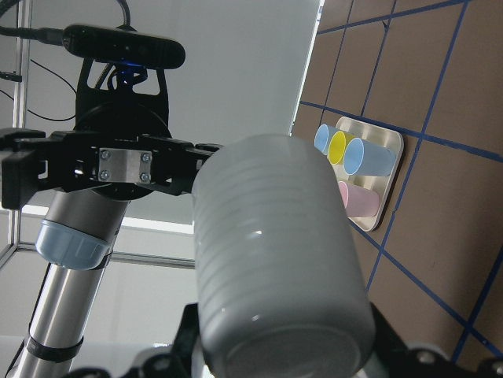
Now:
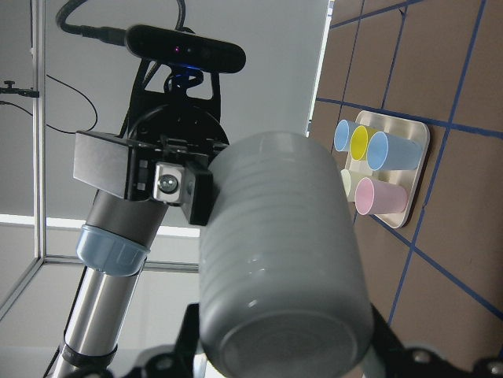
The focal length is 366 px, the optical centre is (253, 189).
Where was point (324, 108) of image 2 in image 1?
[307, 111]
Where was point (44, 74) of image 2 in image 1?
[28, 58]
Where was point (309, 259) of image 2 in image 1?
moved
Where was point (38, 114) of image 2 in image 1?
[19, 99]
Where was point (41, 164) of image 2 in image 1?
hidden
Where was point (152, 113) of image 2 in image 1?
moved
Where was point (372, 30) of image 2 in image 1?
[357, 39]
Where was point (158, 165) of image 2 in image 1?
moved
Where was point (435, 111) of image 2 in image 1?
[410, 121]
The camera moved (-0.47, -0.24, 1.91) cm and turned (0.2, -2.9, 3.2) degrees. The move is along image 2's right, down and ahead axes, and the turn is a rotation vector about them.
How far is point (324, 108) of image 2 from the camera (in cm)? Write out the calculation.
Same point in image 1: (307, 111)
Lens distortion: small
Corrected for the turn = (307, 111) rotated by (-0.2, 2.9, -3.2) degrees = (322, 108)
Disparity in x = 322 - 324 = -2 px, too small to triangulate
Depth by eye ≈ 122.5 cm
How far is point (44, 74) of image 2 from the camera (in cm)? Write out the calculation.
Same point in image 1: (28, 58)
Lens distortion: small
Corrected for the turn = (28, 58) rotated by (-0.2, 2.9, -3.2) degrees = (46, 75)
Disparity in x = 46 - 44 = 2 px, too small to triangulate
Depth by eye ≈ 119.0 cm
